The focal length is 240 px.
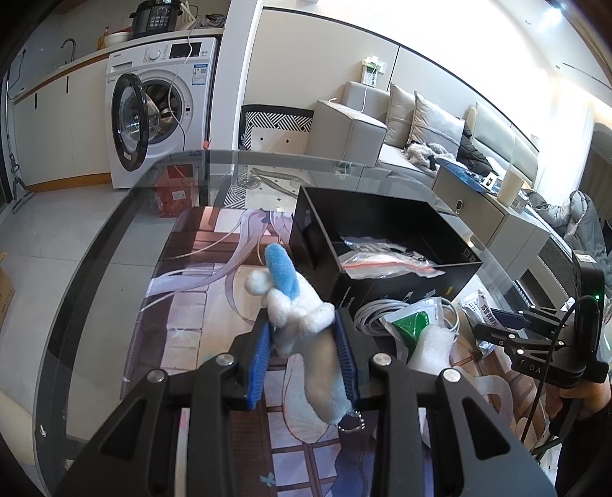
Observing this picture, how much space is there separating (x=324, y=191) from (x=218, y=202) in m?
0.169

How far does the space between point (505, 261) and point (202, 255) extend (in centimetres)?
114.0

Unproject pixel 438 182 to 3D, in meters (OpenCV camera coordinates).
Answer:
(0.604, -0.327, 0.907)

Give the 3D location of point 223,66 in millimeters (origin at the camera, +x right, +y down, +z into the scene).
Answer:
(-384, -889, 800)

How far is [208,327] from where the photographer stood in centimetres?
17.5

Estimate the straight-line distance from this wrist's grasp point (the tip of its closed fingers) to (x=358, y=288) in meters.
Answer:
0.050

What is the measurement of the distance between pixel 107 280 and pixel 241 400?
0.219m

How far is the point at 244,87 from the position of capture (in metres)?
1.242

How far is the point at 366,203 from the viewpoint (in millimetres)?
257

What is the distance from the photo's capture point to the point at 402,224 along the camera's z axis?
289mm

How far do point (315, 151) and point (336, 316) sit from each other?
150.0cm

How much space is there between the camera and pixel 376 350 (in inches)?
3.38

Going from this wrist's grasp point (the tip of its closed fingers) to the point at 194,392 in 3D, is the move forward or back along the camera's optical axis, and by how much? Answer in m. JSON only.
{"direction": "back", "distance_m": 0.071}

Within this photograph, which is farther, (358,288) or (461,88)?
(461,88)

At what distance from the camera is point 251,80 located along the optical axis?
4.167 feet

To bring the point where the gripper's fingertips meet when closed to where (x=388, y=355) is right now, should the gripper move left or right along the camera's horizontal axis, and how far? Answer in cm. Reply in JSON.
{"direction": "right", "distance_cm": 3.2}

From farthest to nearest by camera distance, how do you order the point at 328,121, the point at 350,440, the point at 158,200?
1. the point at 328,121
2. the point at 158,200
3. the point at 350,440

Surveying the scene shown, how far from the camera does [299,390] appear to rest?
152 mm

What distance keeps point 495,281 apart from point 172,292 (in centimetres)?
47.5

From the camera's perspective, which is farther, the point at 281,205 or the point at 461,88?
the point at 461,88

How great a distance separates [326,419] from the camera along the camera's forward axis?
95 millimetres

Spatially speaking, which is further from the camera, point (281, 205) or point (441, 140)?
point (441, 140)

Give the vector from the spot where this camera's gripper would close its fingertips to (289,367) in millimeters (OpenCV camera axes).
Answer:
(-11, 52, 34)

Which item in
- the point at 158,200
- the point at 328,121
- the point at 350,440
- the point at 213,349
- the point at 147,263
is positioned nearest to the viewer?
the point at 350,440

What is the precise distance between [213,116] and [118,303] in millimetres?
1128

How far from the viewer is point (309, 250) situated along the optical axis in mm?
203

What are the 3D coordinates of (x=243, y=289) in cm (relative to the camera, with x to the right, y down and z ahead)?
(-5.7, 3.3, 21.2)
